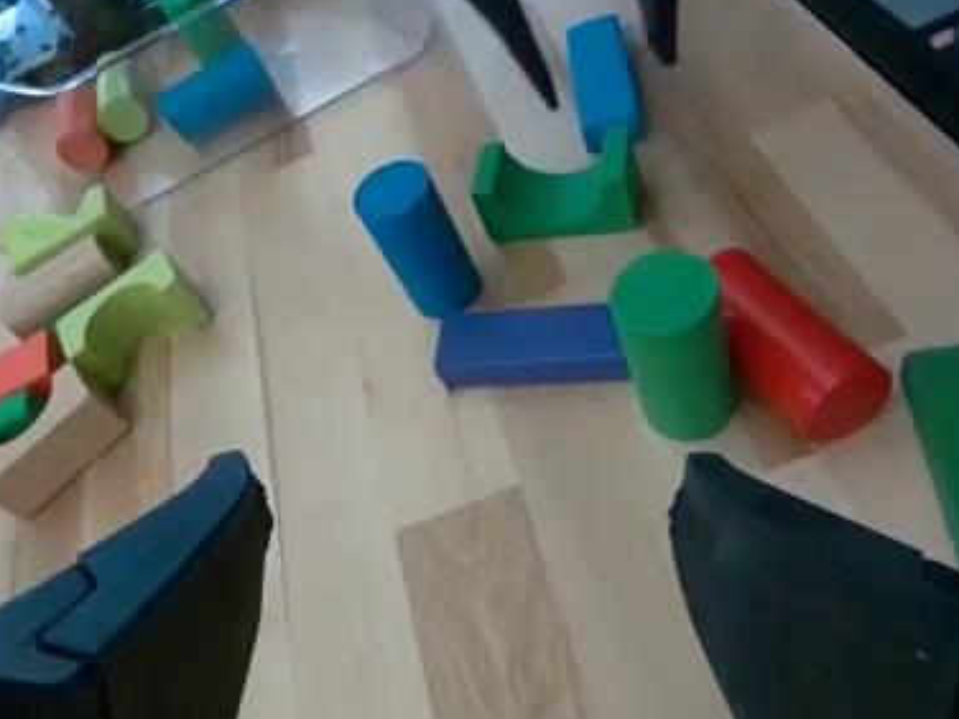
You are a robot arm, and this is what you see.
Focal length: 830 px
- In this image, would the blue cylinder seen at 417,238 be right or left of the green cylinder seen at 674,345?
- Left.
- Is the dark blue bar on the right-hand or left-hand side of the red cylinder seen at 799,348 in this picture?
- Left.
- In the direction the gripper is pointing, would moving 8 inches take the fingertips beyond the red cylinder seen at 799,348? (Y/N)
- Y.
